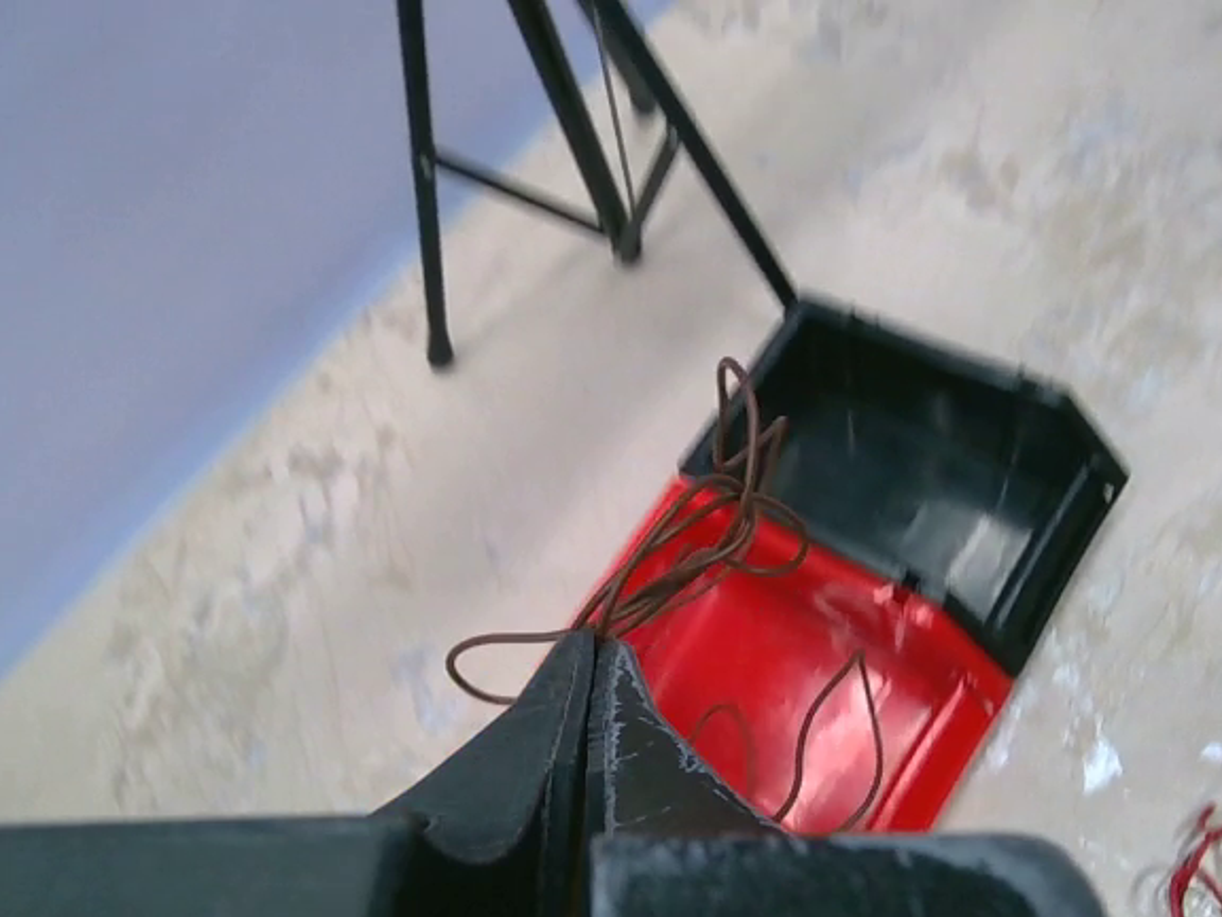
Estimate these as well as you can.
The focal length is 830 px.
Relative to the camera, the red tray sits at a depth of 44.0 centimetres.
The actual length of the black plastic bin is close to 17.8 centimetres.
